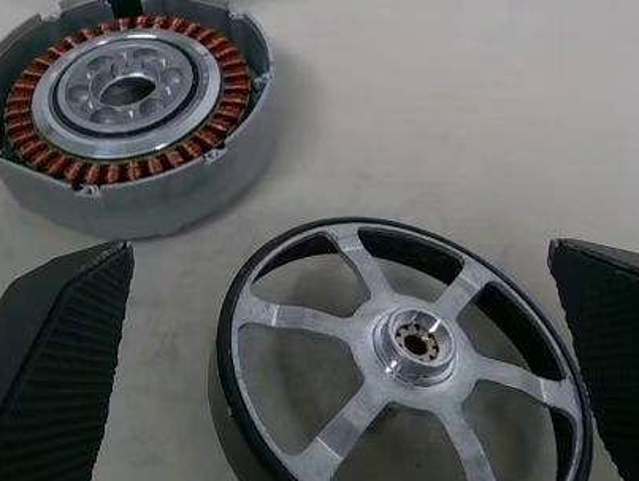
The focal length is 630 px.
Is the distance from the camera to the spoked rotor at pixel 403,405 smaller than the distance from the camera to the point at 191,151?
yep
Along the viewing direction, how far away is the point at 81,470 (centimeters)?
7.9 centimeters from the camera.
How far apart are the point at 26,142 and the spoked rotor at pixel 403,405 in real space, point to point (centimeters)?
About 13.2 centimeters, straight-line.
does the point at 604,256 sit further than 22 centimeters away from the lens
nope
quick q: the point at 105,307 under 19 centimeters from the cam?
yep
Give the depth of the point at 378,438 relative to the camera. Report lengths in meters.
Approximately 0.157 meters.
